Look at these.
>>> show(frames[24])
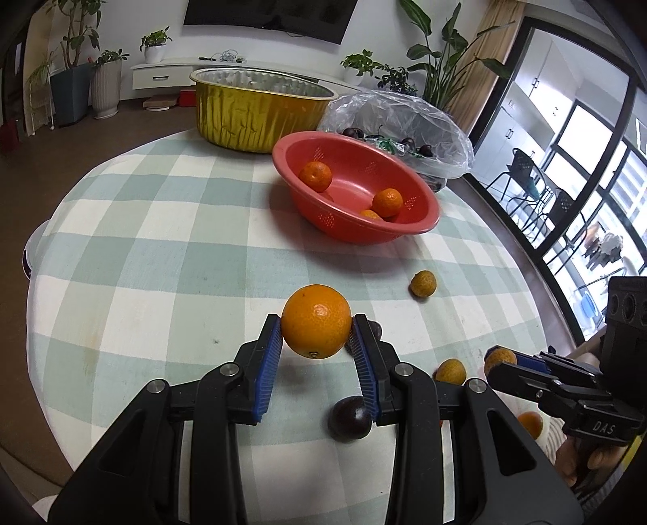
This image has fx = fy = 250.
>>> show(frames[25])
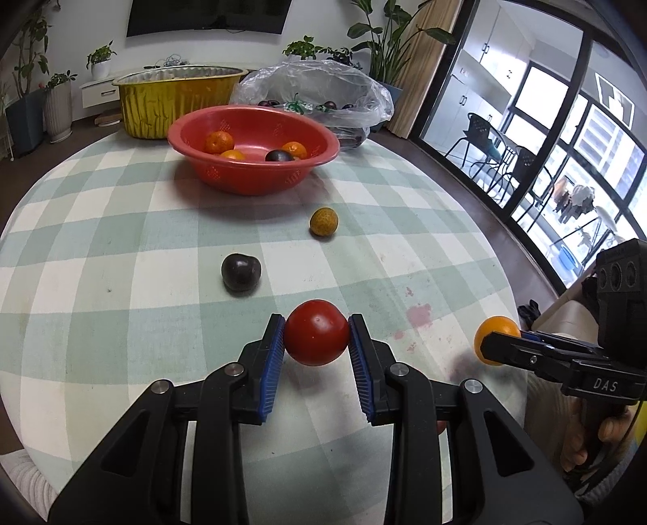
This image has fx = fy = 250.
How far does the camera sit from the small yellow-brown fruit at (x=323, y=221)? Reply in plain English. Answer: Around 8.8 inches.
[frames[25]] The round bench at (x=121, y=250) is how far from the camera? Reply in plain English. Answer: Estimated at 6.4 inches.
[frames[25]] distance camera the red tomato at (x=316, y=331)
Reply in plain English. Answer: Approximately 4.2 inches.
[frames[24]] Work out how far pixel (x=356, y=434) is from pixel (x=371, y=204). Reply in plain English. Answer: Somewhere around 10.7 inches.
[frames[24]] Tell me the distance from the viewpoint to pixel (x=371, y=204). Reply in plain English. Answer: The camera is 12.7 inches from pixel (x=371, y=204).
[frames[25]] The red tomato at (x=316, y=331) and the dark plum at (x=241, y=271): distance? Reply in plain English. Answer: They're about 3.2 inches apart.
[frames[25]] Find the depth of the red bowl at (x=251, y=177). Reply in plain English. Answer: Roughly 8.3 inches.
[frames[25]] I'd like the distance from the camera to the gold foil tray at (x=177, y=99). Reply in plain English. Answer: 10.1 inches.
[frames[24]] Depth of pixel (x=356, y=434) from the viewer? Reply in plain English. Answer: Around 4.8 inches.
